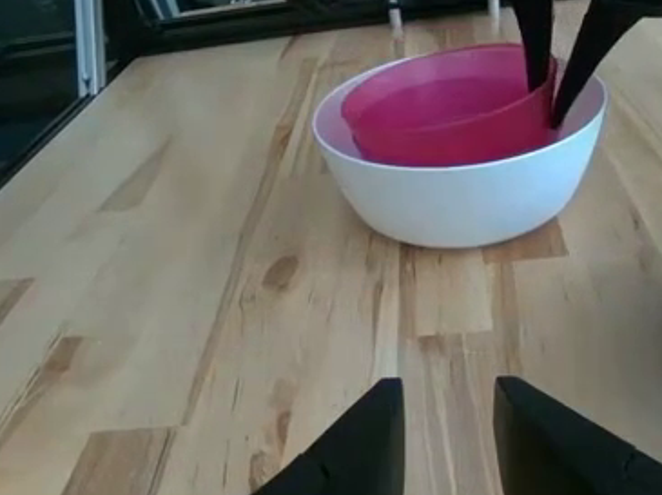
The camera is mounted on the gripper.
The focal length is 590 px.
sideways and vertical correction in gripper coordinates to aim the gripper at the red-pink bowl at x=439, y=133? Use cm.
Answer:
right by 1.2 cm, up by 3.0 cm
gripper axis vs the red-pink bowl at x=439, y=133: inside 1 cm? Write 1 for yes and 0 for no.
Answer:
0
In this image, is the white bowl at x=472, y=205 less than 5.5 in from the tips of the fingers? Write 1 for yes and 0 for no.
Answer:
0
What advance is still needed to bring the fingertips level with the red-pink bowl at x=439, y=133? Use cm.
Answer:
20.9 cm
